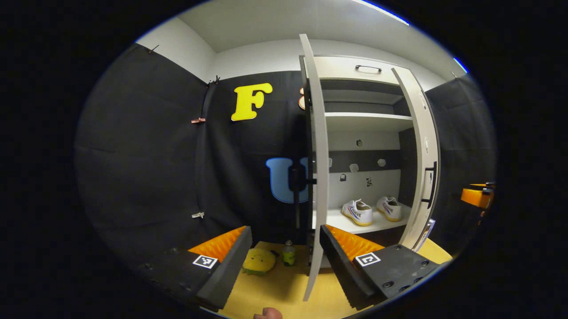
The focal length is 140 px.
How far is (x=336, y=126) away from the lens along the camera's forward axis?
1.843 ft

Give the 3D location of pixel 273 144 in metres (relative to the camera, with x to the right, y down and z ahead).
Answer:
(-0.068, -0.112, 0.886)

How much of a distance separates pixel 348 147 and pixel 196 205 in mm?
983

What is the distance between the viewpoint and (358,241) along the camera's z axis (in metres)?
0.088

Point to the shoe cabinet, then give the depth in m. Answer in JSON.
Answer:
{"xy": [355, 71], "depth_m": 0.382}

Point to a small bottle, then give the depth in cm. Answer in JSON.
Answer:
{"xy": [288, 253], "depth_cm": 54.7}

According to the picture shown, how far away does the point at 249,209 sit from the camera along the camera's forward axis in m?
0.863

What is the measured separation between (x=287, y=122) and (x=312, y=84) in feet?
2.365

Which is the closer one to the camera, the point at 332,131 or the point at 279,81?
the point at 332,131

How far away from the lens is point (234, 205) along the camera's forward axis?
2.797 feet

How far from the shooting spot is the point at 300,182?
87.0cm

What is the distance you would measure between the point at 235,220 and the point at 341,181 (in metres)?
0.727

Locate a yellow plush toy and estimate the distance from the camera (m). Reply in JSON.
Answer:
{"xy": [259, 261], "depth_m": 0.493}

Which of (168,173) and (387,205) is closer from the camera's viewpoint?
(387,205)

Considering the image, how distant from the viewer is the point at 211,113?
2.982ft

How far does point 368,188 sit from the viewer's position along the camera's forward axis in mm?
632

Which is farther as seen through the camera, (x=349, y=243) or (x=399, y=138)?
(x=399, y=138)

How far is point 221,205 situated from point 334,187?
0.712 m

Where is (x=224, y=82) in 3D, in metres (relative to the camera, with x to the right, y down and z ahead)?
(-0.481, -0.718, 0.920)

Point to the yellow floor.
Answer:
[284, 288]

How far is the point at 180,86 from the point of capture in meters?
0.622
